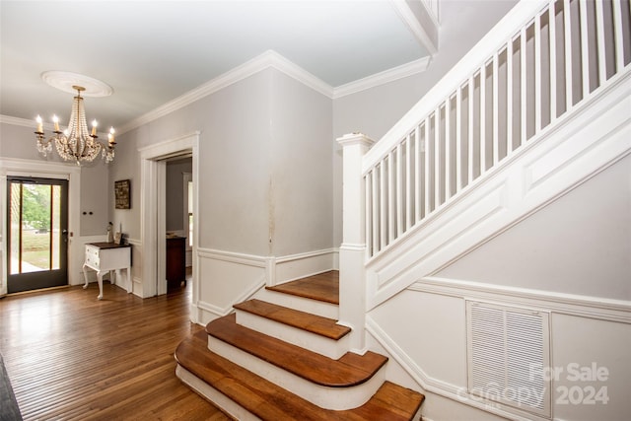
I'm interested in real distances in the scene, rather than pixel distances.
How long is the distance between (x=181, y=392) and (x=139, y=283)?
289 centimetres

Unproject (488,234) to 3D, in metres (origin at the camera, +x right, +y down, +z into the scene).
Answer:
(1.01, 0.14, 1.62)

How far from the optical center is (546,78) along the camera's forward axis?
83.9 inches

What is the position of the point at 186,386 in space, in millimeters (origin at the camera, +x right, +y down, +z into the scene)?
(-1014, 1391, 2188)

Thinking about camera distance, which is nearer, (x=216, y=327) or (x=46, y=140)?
(x=216, y=327)

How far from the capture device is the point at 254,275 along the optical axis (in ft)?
9.16

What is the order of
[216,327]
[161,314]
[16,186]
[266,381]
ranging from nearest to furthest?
[266,381] → [216,327] → [161,314] → [16,186]

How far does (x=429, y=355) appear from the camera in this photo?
1.81 metres

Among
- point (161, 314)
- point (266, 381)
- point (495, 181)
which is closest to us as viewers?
point (495, 181)

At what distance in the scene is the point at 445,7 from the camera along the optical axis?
264cm

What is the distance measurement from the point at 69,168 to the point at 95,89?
2.51 m

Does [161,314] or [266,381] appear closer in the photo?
[266,381]

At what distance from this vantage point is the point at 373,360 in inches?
76.0

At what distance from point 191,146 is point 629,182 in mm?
3781

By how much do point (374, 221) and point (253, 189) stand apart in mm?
1318

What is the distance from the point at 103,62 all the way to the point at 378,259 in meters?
3.23

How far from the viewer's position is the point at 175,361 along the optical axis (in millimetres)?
2547

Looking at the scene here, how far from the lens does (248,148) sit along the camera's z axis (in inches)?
111

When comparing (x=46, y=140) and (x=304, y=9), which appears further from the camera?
(x=46, y=140)

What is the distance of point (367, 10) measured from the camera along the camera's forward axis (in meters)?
2.11

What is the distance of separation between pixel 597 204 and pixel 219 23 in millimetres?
2742

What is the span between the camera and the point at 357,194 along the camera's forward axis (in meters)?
2.07

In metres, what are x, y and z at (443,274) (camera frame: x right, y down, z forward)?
(0.81, 0.41, 1.77)
